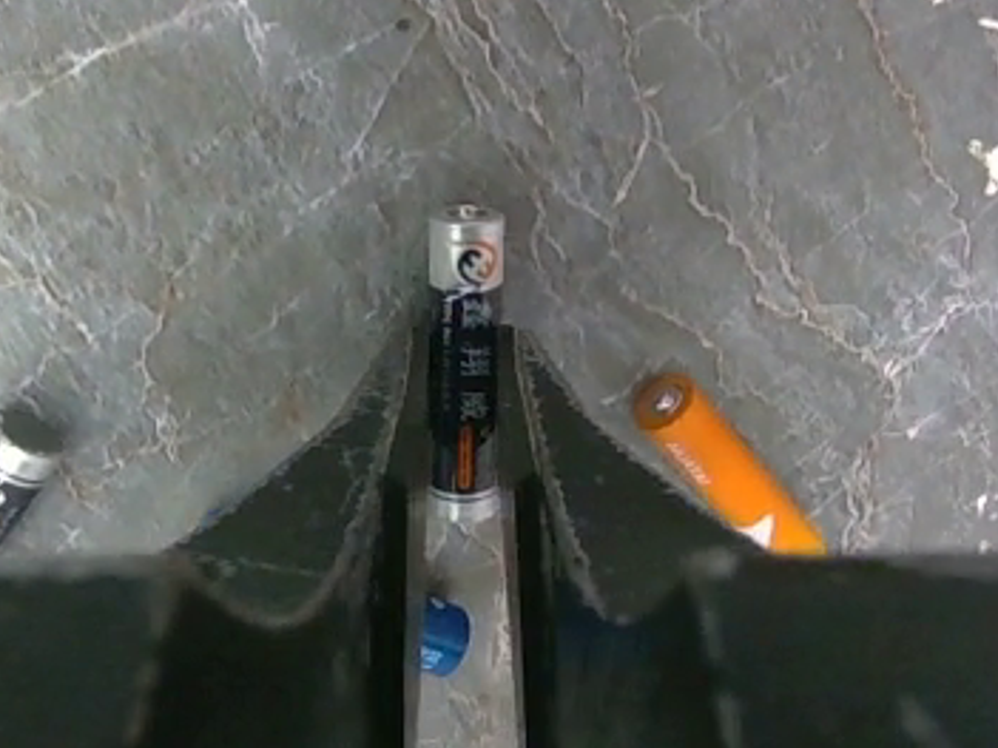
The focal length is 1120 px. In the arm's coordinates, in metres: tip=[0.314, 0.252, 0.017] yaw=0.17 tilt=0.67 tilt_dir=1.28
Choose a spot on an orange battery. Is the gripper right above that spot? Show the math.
Orange battery: at (680, 419)
Spot straight below the gripper: (458, 351)
Offset right in the image ≈ 0.032 m
Offset up in the image ≈ -0.015 m
Image right, in the arm's axes = (cos(yaw), sin(yaw)) = (cos(0.17), sin(0.17)) = (0.986, 0.169)
Image up, in the arm's axes = (-sin(yaw), cos(yaw)) = (-0.169, 0.986)
Move = offset right × image right + offset up × image up = 0.032 × (0.986, 0.169) + (-0.015) × (-0.169, 0.986) = (0.034, -0.009) m
Target = tip + move = (0.314, 0.252) + (0.034, -0.009) = (0.348, 0.243) m
Distance to move = √(0.034² + (-0.009)²) = 0.035 m
Lined up (within 0.02 m)? 0.035 ≥ 0.02, so no
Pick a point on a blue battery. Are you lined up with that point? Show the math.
Blue battery: at (444, 624)
Spot straight below the gripper: (458, 351)
Offset right in the image ≈ -0.003 m
Offset up in the image ≈ -0.042 m
Image right, in the arm's axes = (cos(yaw), sin(yaw)) = (cos(0.17), sin(0.17)) = (0.986, 0.169)
Image up, in the arm's axes = (-sin(yaw), cos(yaw)) = (-0.169, 0.986)
Move = offset right × image right + offset up × image up = -0.003 × (0.986, 0.169) + (-0.042) × (-0.169, 0.986) = (0.004, -0.042) m
Target = tip + move = (0.314, 0.252) + (0.004, -0.042) = (0.318, 0.210) m
Distance to move = √(0.004² + (-0.042)²) = 0.042 m
Lined up (within 0.02 m)? 0.042 ≥ 0.02, so no
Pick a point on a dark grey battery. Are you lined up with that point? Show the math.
Dark grey battery: at (15, 456)
Spot straight below the gripper: (458, 351)
Offset right in the image ≈ -0.056 m
Offset up in the image ≈ -0.005 m
Image right, in the arm's axes = (cos(yaw), sin(yaw)) = (cos(0.17), sin(0.17)) = (0.986, 0.169)
Image up, in the arm's axes = (-sin(yaw), cos(yaw)) = (-0.169, 0.986)
Move = offset right × image right + offset up × image up = -0.056 × (0.986, 0.169) + (-0.005) × (-0.169, 0.986) = (-0.054, -0.014) m
Target = tip + move = (0.314, 0.252) + (-0.054, -0.014) = (0.260, 0.238) m
Distance to move = √((-0.054)² + (-0.014)²) = 0.056 m
Lined up (within 0.02 m)? 0.056 ≥ 0.02, so no
